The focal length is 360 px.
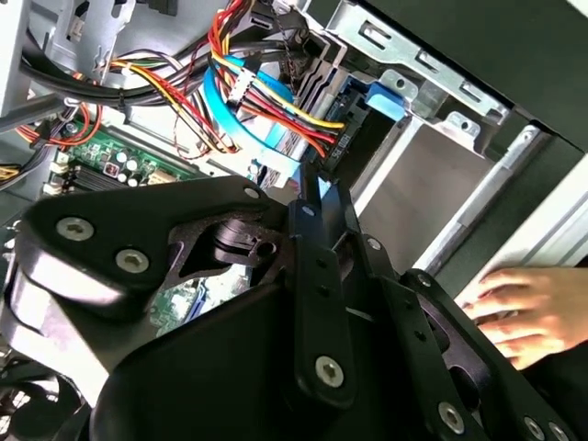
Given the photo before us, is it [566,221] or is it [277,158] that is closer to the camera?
[277,158]

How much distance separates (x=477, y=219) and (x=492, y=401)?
3.95 inches

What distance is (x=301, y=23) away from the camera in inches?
8.88

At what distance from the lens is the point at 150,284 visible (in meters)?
0.067

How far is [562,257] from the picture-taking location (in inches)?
15.41

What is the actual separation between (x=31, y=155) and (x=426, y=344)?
0.344 meters

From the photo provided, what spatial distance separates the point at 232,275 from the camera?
361 mm

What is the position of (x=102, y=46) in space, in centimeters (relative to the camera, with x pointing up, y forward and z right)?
(10.8, 22.5, -11.9)

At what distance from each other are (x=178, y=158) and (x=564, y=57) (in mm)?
266

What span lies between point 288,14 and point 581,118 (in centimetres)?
16.6

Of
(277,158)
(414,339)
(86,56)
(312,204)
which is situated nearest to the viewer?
(414,339)

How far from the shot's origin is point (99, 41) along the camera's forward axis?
0.733 feet

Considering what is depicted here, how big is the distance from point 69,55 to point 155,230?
0.212 m

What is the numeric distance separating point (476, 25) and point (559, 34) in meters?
0.032

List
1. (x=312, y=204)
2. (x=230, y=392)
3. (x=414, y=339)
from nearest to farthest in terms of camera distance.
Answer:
(x=230, y=392) < (x=414, y=339) < (x=312, y=204)

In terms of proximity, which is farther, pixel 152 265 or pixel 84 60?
pixel 84 60

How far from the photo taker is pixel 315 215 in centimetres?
12.0

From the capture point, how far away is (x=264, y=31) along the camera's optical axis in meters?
0.220

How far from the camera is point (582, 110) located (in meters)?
0.145

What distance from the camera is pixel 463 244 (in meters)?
0.171

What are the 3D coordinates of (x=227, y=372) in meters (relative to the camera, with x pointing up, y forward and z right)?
(-0.027, 0.064, -0.012)

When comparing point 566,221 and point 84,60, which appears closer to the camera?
point 84,60

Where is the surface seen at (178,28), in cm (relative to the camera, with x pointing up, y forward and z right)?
(14.5, 27.4, -8.6)
